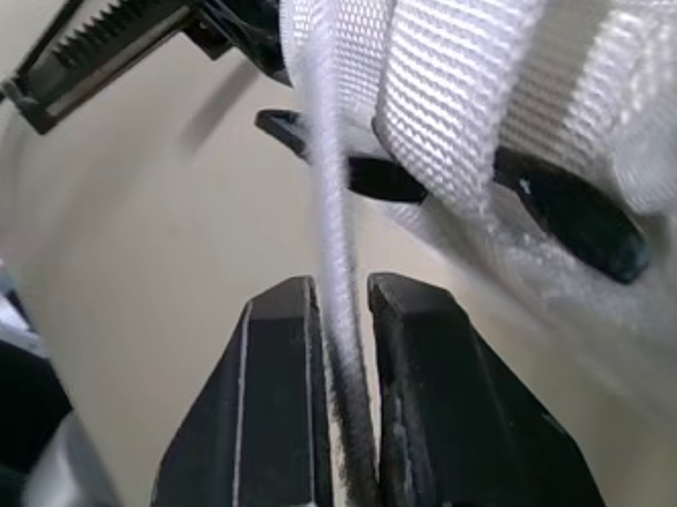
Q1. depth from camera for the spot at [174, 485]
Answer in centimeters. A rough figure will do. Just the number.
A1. 6

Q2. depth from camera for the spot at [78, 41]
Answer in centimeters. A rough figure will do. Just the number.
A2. 17

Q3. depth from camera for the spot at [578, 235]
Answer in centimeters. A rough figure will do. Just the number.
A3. 7

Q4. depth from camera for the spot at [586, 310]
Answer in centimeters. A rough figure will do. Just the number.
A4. 8

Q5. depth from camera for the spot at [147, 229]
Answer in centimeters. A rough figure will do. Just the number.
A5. 23

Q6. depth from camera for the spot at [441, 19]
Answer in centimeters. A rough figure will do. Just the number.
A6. 8

